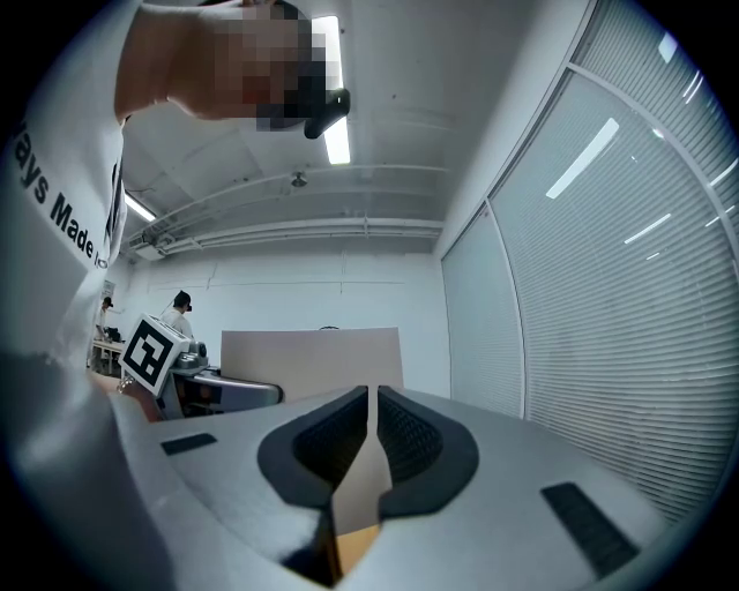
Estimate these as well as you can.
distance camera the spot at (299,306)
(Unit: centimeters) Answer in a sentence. The z-distance from the camera to the spot at (299,306) is 243.4 centimeters.
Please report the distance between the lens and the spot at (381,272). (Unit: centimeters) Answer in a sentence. Relative to the camera, the spot at (381,272) sits at a depth of 259.6 centimeters.
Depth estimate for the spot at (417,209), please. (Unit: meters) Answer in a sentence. The distance between the lens and the spot at (417,209) is 2.664 meters.
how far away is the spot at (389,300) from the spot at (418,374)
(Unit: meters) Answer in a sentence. The straight-line distance between the spot at (418,374) and the spot at (389,300) is 1.058 meters.
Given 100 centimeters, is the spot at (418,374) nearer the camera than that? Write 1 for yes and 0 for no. 0
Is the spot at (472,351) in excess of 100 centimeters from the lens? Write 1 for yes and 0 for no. 1
